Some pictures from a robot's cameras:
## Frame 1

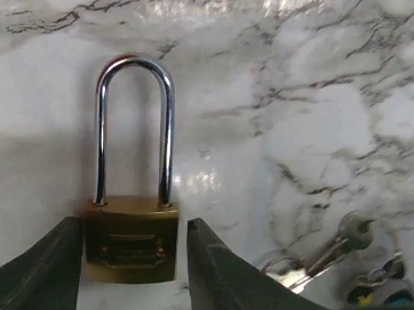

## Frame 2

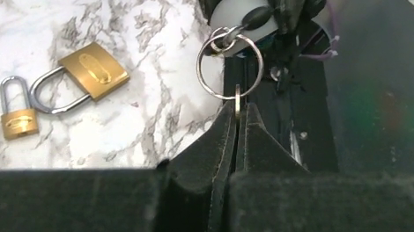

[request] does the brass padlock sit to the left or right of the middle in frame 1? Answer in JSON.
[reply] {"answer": "left"}
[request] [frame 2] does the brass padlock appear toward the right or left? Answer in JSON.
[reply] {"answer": "left"}
